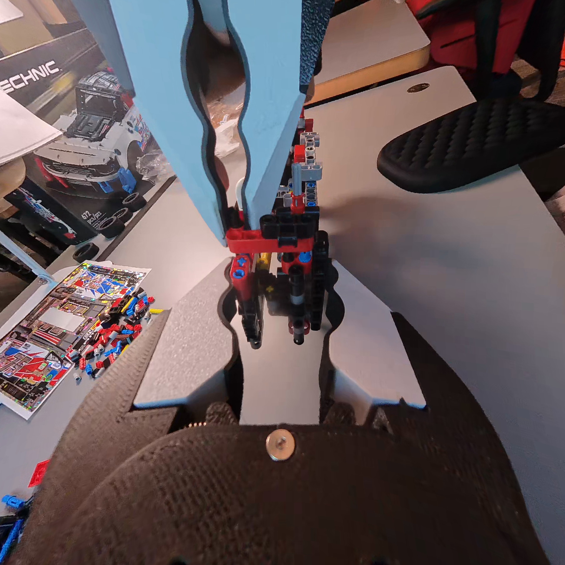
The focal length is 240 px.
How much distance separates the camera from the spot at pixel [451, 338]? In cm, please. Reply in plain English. 16.5 cm or so.
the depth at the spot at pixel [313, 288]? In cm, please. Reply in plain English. Looks like 12.7 cm.
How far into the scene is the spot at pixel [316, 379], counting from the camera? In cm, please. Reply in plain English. It's about 17.8 cm away.
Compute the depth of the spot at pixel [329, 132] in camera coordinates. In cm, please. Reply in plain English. About 44.2 cm.
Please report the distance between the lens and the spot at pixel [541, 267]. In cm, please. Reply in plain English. Approximately 17.5 cm.
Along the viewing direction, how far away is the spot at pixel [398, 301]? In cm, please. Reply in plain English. Its depth is about 19.5 cm.
